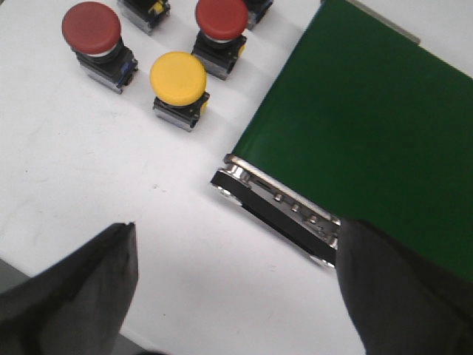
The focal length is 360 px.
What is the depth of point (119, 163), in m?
0.30
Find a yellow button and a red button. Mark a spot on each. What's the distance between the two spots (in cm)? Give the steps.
Yellow button: pixel (178, 75), depth ≈ 24.4 cm
Red button: pixel (91, 24), depth ≈ 24.4 cm
Gap in the image plane ≈ 6.7 cm
Depth gap = 24.4 - 24.4 = 0.0 cm
Distance = √(gap in the image plane² + depth gap²) = √(6.7² + 0.0²) = 6.7 cm
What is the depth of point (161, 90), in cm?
24.1
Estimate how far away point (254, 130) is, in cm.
25.1
